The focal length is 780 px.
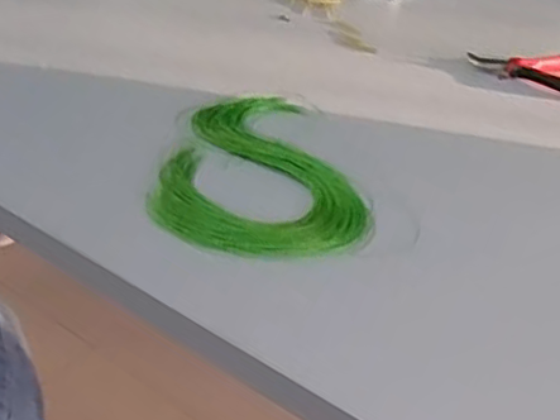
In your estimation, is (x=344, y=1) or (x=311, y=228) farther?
(x=344, y=1)

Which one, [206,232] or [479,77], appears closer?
[206,232]

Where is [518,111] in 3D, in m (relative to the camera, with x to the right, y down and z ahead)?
(0.194, -0.080, 0.640)

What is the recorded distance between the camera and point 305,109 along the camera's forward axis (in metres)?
0.594

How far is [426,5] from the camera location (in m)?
0.847

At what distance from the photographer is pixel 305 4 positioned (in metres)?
0.772

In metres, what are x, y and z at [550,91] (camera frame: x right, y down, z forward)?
(0.220, -0.096, 0.641)

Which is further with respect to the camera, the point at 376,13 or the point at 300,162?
the point at 376,13

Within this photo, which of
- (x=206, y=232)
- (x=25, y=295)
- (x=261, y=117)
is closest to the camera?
(x=206, y=232)

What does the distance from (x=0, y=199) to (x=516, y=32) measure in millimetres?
674

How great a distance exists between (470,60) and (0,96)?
532mm

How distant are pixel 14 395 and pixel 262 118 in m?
0.313

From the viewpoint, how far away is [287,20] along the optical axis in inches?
28.98

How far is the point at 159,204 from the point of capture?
1.578 ft

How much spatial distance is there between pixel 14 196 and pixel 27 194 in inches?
0.72

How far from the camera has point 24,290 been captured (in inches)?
39.34

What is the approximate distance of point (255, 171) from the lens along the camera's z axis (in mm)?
521

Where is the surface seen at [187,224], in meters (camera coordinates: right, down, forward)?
(-0.055, 0.009, 0.468)

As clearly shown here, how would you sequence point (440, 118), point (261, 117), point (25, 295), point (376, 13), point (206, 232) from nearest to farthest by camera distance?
point (206, 232), point (261, 117), point (440, 118), point (376, 13), point (25, 295)

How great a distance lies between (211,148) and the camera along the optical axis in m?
0.535

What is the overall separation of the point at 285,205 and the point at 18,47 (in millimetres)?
489

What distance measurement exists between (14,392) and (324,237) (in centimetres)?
34.4

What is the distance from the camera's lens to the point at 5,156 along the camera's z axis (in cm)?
99.5
